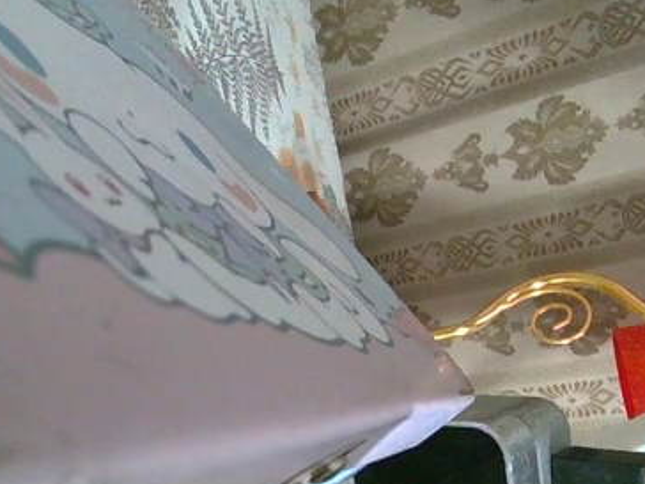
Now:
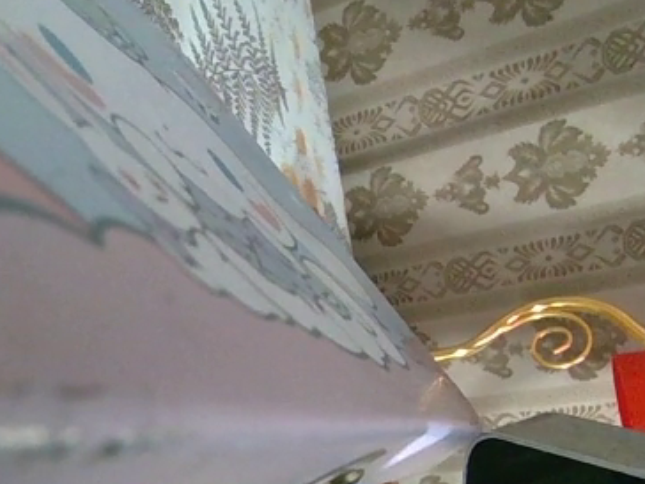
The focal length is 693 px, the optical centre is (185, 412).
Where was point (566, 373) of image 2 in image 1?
[567, 348]
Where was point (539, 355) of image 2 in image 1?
[540, 331]
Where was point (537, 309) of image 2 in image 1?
[537, 286]
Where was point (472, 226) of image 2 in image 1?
[471, 204]
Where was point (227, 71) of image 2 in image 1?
[224, 57]
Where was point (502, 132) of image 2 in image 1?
[500, 109]
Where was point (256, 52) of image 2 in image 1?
[252, 36]
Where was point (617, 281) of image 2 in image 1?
[617, 255]
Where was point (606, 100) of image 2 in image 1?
[604, 74]
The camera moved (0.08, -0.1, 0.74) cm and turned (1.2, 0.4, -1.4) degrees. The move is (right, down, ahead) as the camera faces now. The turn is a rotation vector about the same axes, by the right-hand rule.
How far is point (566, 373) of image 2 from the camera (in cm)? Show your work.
Same point in image 1: (567, 348)
Lens distortion: small
With the camera's turn undone = (567, 348) rotated by (-1.2, -0.4, 1.4) degrees = (561, 372)
Disparity in x = 561 - 566 = -5 px, too small to triangulate
Depth ≈ 56.7 cm
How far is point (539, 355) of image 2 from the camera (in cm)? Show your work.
Same point in image 1: (540, 331)
Lens distortion: small
With the camera's turn undone = (540, 331) rotated by (-1.2, -0.4, 1.4) degrees = (535, 355)
Disparity in x = 535 - 539 = -4 px, too small to triangulate
Depth ≈ 43.1 cm
